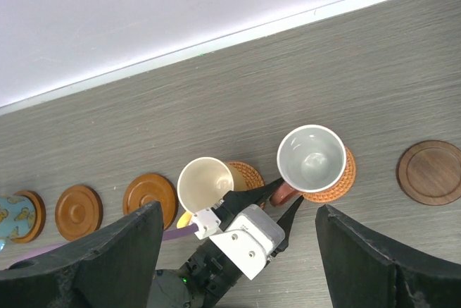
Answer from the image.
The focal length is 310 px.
Counting only the direction the gripper points, the woven coaster @ 251,175 is ahead of the jaw tips by 23.2 centimetres.
Aligning the TCP with the woven coaster @ 251,175 requires a shift to the right.
